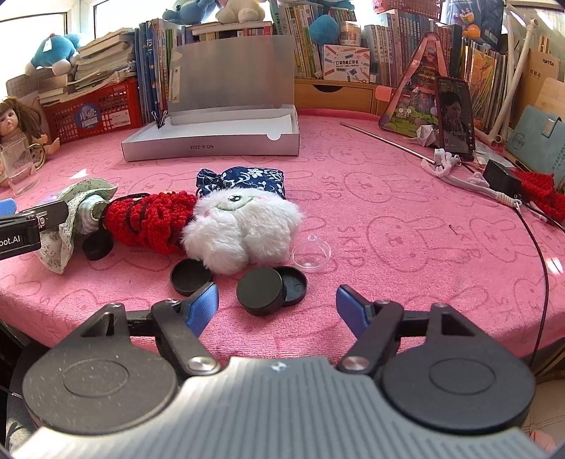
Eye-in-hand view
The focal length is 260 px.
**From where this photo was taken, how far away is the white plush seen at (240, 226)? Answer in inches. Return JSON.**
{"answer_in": 7.7}

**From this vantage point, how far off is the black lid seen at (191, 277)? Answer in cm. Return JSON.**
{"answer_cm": 19.0}

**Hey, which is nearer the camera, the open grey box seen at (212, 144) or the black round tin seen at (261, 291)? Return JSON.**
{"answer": "black round tin"}

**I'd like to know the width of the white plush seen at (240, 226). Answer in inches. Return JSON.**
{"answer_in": 3.2}

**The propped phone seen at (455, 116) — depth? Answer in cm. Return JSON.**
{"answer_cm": 38.6}

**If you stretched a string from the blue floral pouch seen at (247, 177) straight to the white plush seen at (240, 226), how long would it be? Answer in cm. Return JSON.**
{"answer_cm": 8.5}

